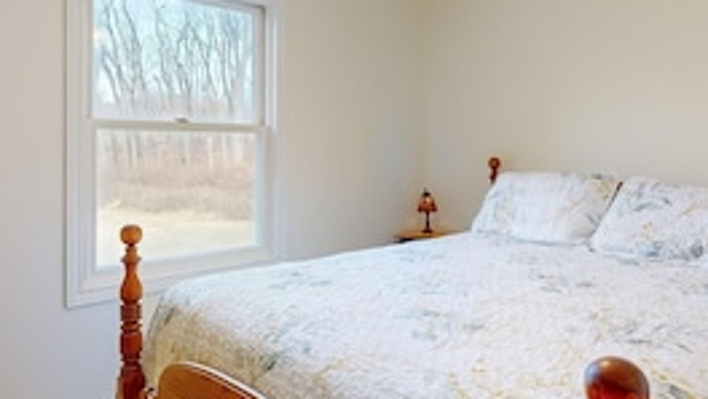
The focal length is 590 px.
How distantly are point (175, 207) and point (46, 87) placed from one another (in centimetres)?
78

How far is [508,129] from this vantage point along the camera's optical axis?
3.35 metres

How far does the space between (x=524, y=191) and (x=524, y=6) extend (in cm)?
111

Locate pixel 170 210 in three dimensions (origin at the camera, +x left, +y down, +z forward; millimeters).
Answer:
(852, 35, 2750)

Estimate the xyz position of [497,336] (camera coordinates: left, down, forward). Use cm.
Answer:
(-35, 32, 145)

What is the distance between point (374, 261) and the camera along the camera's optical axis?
2257 mm

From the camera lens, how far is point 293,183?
311 cm

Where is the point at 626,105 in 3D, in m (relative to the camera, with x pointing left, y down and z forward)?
(-1.34, -0.47, 2.85)

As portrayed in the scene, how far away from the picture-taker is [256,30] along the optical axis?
2952mm

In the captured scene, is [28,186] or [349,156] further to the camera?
[349,156]

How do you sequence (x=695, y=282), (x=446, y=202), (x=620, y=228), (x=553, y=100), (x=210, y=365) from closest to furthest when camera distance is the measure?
(x=210, y=365), (x=695, y=282), (x=620, y=228), (x=553, y=100), (x=446, y=202)

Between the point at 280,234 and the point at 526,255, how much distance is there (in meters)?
1.28

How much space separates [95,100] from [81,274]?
2.36ft

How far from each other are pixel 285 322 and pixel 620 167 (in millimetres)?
2055

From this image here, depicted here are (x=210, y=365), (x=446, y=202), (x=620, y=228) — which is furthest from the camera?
(x=446, y=202)

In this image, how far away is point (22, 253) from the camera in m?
2.27

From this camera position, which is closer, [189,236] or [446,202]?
[189,236]

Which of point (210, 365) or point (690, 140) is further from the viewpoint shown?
point (690, 140)

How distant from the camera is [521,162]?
3.30m

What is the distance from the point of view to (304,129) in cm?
314

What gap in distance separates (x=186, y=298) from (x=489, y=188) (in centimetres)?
198

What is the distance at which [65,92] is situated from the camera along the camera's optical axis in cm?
231

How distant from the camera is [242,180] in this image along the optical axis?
3012mm
